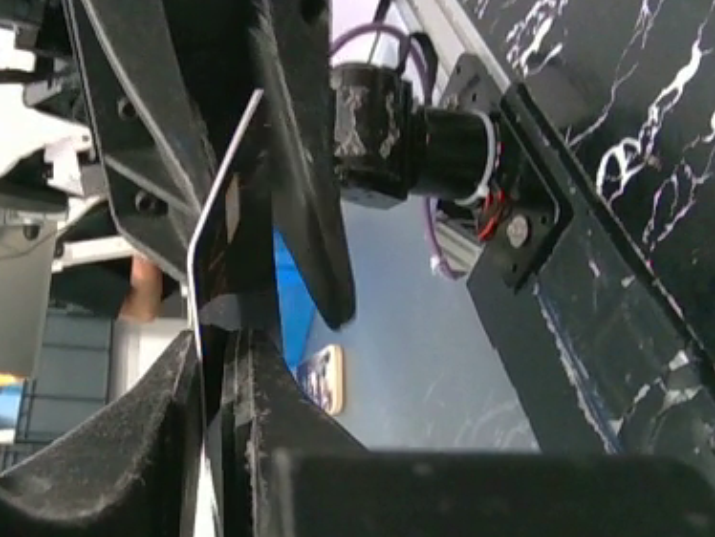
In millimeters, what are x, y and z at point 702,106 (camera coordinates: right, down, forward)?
(156, -74, 363)

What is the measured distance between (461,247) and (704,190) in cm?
22.8

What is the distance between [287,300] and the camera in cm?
89.8

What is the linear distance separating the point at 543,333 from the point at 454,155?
12.7cm

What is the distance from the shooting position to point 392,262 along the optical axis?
69.7 cm

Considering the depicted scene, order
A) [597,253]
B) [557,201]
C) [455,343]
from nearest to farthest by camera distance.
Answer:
[597,253] < [557,201] < [455,343]

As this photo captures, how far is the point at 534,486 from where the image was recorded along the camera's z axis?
0.116ft

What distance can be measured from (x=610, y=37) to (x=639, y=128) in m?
0.063

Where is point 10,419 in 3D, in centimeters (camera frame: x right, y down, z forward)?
(-131.6, 57.6, 271.7)

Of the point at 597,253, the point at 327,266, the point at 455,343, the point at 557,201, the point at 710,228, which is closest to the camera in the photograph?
the point at 327,266

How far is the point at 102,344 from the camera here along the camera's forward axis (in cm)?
264.9

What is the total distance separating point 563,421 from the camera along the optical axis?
1.428 ft

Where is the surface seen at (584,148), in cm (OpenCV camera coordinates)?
(12.7, -6.8, 44.4)

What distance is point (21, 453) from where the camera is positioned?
7.348 ft

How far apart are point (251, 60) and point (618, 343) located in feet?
0.887

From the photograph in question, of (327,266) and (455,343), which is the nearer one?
(327,266)

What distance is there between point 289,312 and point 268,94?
717 mm

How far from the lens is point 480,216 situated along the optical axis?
1.742 ft

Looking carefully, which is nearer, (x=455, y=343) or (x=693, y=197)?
(x=693, y=197)

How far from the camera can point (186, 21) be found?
7.89 inches

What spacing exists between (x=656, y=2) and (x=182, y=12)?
0.287 metres

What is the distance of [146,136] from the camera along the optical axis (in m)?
0.206

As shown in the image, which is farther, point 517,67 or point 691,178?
point 517,67
